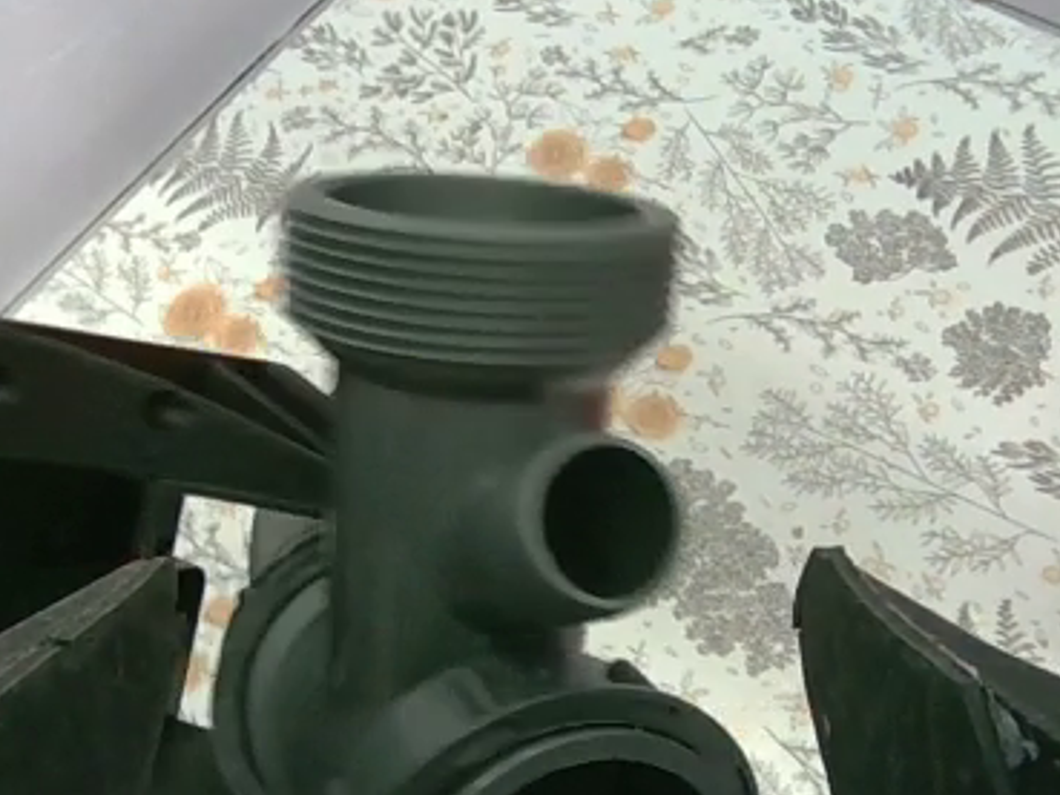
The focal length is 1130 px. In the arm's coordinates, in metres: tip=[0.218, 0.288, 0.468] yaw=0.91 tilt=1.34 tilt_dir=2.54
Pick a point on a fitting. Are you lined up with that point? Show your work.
Fitting: pixel (484, 601)
Going straight down, the gripper lands at: (501, 604)
Offset right in the image ≈ -0.003 m
Offset up in the image ≈ 0.001 m
Image right, in the arm's axes = (cos(yaw), sin(yaw)) = (cos(0.91), sin(0.91)) = (0.614, 0.790)
Image up, in the arm's axes = (-sin(yaw), cos(yaw)) = (-0.790, 0.614)
Move = offset right · image right + offset up · image up = -0.003 · (0.614, 0.790) + 0.001 · (-0.790, 0.614) = (-0.003, -0.002) m
Target = tip + move = (0.218, 0.288) + (-0.003, -0.002) = (0.215, 0.286) m
Length of the move = √((-0.003)² + (-0.002)²) = 0.004 m
Lined up (within 0.02 m)? 0.004 < 0.02, so yes
